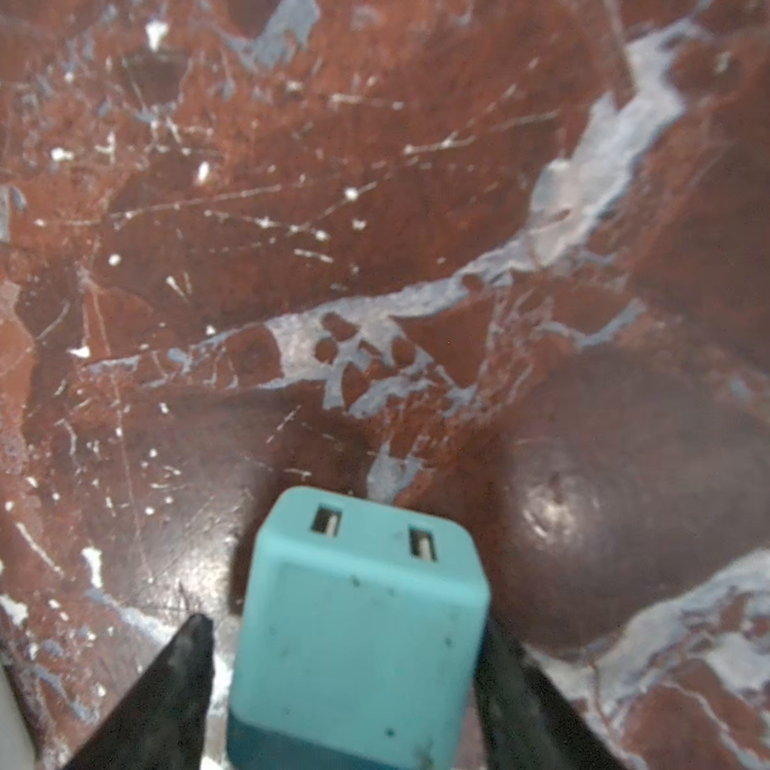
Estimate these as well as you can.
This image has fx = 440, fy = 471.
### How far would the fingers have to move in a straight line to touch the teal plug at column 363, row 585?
1.2 inches.

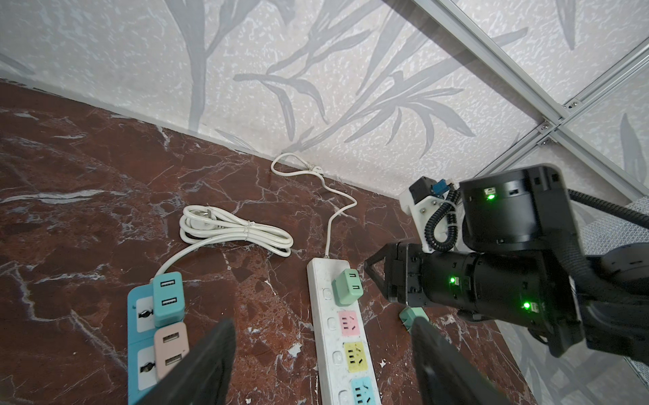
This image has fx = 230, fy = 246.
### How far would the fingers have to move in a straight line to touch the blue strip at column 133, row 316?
10.3 inches.

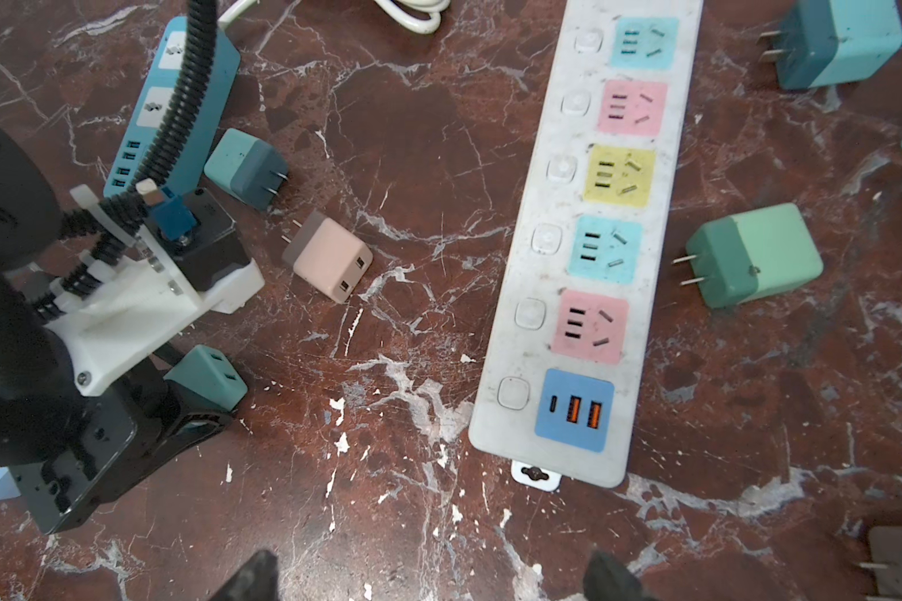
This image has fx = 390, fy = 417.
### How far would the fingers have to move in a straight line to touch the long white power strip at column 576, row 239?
7.2 inches.

